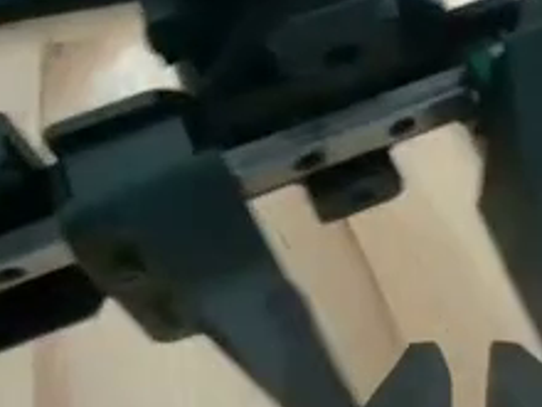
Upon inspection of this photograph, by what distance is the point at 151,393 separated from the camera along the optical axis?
0.303 m

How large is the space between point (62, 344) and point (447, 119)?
0.217 meters

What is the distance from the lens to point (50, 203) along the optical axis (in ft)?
0.500

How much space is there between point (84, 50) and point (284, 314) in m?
0.429

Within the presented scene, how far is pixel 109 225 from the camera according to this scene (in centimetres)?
13.6

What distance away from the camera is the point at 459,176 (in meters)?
0.382

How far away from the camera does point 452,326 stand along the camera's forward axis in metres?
0.307

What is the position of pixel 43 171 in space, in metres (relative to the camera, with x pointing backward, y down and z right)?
(-0.151, -0.005, -0.040)

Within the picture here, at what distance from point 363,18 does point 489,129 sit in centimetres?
3.2

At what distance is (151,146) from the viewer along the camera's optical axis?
0.145 meters

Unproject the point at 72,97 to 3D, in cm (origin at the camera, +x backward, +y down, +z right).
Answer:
(-48.6, -6.0, -11.2)

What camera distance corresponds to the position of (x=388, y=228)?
35.9 centimetres

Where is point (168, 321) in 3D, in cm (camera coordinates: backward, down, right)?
(-15.7, 2.3, -1.9)

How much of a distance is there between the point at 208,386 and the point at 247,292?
17.5 cm

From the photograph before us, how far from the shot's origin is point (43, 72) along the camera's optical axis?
0.512 meters

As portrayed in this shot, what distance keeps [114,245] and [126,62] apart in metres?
0.389

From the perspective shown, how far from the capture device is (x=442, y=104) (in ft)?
0.523
